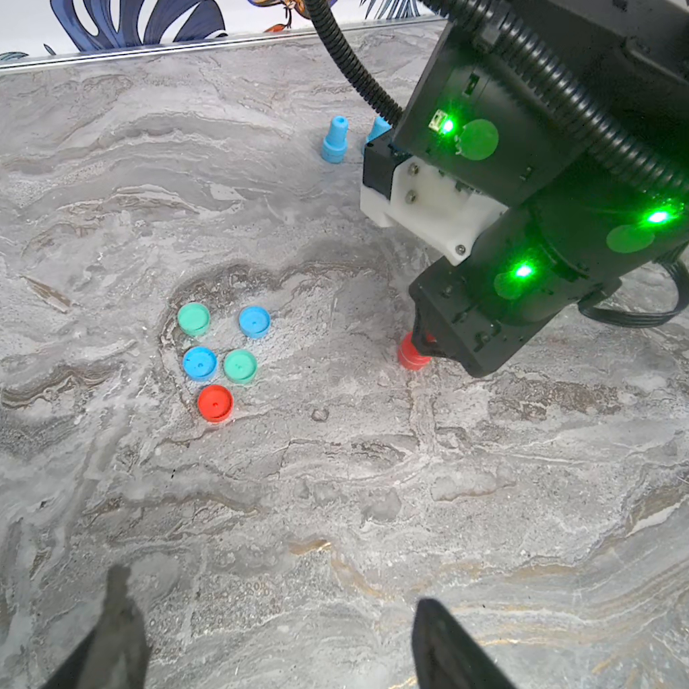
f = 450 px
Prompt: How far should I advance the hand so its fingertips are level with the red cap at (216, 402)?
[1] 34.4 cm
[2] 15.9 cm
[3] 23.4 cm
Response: 3

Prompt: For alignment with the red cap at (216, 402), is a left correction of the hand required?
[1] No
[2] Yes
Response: 2

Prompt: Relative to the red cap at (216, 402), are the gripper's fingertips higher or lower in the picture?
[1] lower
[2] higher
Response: 1

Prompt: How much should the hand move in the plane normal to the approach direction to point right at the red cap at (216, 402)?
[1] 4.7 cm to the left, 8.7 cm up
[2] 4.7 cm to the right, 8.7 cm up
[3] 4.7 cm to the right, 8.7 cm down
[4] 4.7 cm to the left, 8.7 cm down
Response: 4

